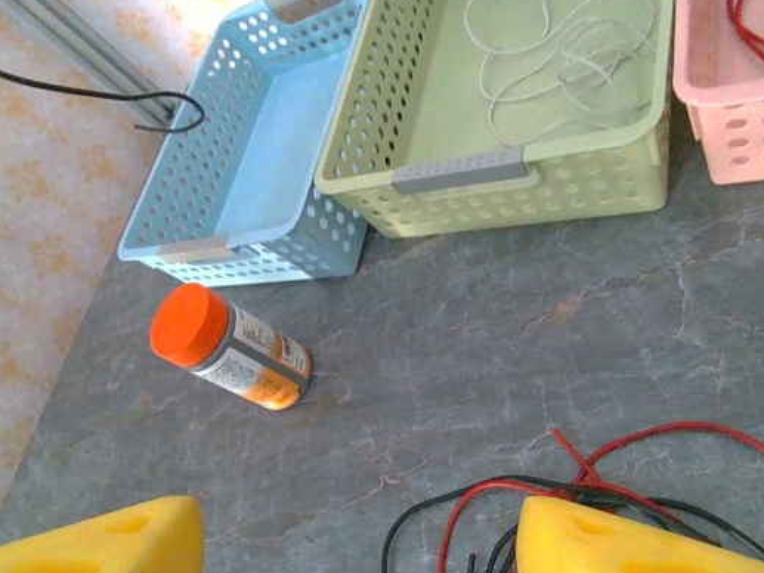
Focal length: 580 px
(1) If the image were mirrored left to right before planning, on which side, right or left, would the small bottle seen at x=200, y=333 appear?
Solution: right
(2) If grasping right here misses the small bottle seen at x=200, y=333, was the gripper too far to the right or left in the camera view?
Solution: right
